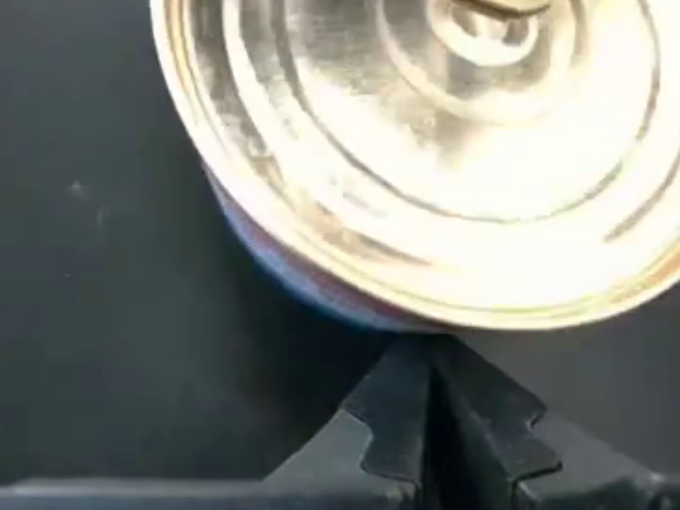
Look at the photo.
> What distance is the point at column 95, row 412 from the camera at? A rough figure will do. Don't use digits.
ninety-six millimetres
> The point at column 623, row 412 is how far from the camera? A rough figure will do. Don't use digits.
one hundred ten millimetres
> Camera distance of the point at column 651, row 366? A rough figure will do. Don't use digits.
one hundred fourteen millimetres
> Give me the depth of the point at column 82, row 184. A rough figure will do. Don't use digits.
one hundred six millimetres
